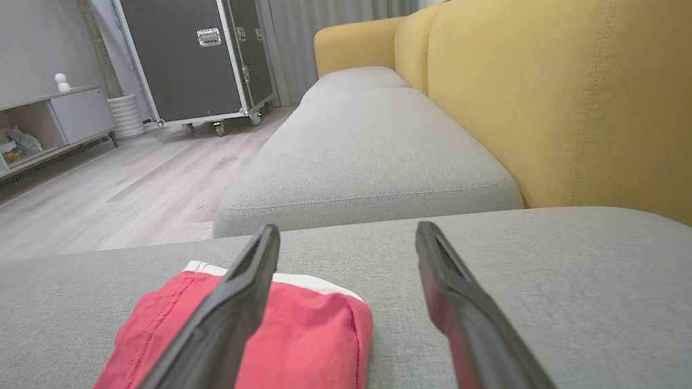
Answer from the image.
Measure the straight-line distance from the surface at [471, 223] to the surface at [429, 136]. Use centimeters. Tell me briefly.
The 3D distance between the surface at [471, 223] and the surface at [429, 136] comes to 41.6 cm.

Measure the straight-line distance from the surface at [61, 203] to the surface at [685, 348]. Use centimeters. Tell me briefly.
The 3D distance between the surface at [61, 203] and the surface at [685, 348] comes to 226.5 cm.

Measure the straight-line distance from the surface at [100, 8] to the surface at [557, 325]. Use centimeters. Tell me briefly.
The 3D distance between the surface at [100, 8] and the surface at [557, 325] comes to 393.7 cm.

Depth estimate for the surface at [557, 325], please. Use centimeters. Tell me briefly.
The surface at [557, 325] appears at a camera distance of 23.5 cm.

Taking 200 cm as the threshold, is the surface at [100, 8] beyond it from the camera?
Yep.

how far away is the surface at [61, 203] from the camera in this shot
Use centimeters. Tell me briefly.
Relative to the camera, the surface at [61, 203] sits at a depth of 170.3 cm.

